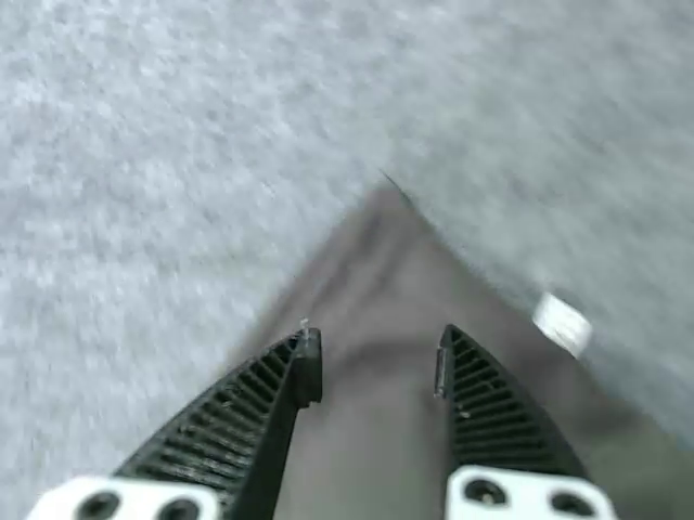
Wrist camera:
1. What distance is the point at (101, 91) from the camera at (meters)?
0.155 metres from the camera.
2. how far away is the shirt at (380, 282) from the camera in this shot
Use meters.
Depth: 0.169 metres.
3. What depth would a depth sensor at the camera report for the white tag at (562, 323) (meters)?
0.169 metres.
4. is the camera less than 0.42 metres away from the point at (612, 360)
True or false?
true
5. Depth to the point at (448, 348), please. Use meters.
I'd say 0.116 metres.
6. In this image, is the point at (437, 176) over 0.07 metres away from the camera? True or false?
true
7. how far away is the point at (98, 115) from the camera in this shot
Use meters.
The depth is 0.158 metres.
